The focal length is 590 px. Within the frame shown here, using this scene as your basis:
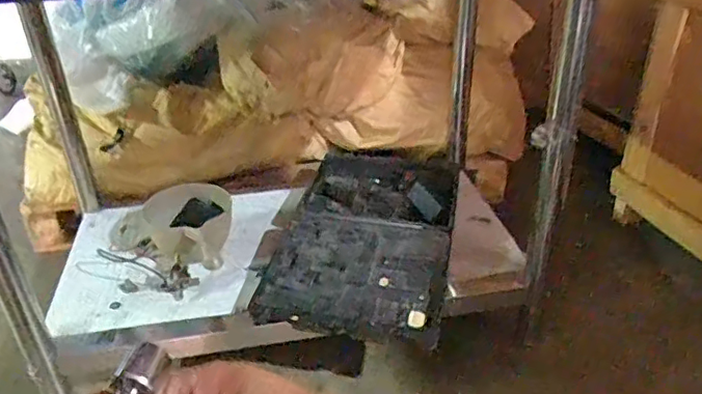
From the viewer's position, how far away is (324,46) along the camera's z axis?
1295 millimetres

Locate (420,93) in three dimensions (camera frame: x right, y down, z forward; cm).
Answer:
(16.3, -24.4, 139.9)

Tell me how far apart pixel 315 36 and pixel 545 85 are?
77.5cm

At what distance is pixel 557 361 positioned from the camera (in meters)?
1.062

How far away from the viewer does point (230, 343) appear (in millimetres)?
997

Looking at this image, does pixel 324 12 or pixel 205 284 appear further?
pixel 324 12

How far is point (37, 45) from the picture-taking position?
1129 mm

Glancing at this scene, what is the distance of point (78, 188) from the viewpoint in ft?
4.280

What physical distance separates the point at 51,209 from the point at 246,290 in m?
0.604

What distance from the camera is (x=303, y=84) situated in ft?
4.229

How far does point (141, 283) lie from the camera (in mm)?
1082

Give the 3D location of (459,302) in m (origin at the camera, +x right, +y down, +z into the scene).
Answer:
(0.188, 0.182, 1.023)

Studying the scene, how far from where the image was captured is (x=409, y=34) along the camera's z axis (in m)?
1.483

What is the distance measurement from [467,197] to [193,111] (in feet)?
2.160

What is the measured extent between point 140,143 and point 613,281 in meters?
1.023

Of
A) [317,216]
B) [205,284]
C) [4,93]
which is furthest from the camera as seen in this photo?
[4,93]

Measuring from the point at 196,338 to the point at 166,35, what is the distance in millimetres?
661

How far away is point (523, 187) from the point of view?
4.902 ft

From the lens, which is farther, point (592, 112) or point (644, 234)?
point (592, 112)

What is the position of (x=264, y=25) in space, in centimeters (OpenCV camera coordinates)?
(-18.9, -37.5, 129.3)

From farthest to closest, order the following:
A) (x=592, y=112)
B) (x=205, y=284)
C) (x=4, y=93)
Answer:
(x=4, y=93), (x=592, y=112), (x=205, y=284)

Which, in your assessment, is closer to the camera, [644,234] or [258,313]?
[258,313]

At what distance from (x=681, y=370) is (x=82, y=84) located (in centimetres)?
131.8
